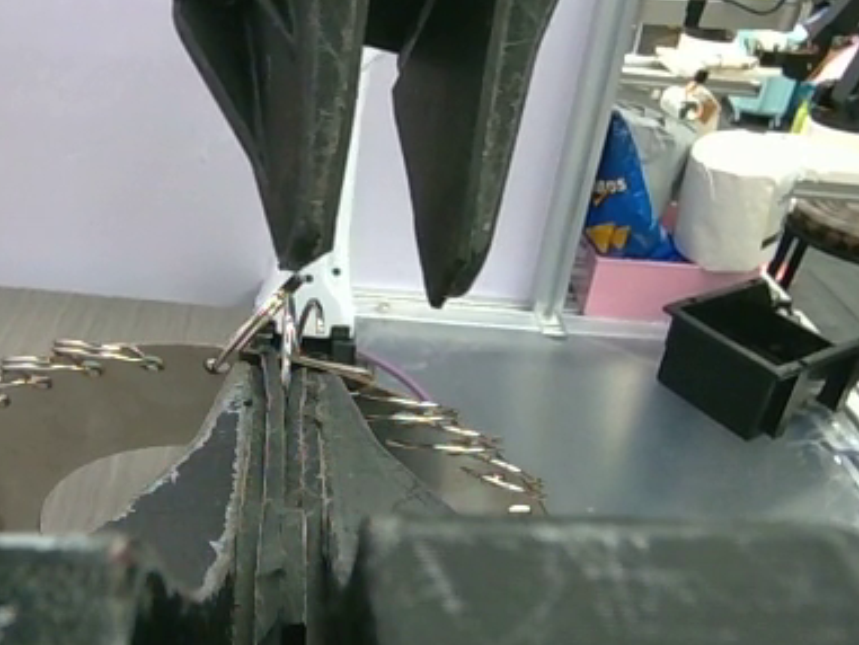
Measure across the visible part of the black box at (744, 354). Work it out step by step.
True size ≈ 16.3 cm
Edge pixels: (668, 312), (838, 406)
Apparent size = sqrt((838 - 668)^2 + (406 - 312)^2) = 194 px
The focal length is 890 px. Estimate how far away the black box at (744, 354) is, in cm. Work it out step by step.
Depth = focal length * true size / apparent size = 890 * 16.3 / 194 = 74.8 cm
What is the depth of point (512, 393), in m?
0.789
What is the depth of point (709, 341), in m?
0.752
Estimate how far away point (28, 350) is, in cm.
78.8
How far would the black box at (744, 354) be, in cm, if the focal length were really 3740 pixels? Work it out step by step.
Depth = focal length * true size / apparent size = 3740 * 16.3 / 194 = 314.2 cm
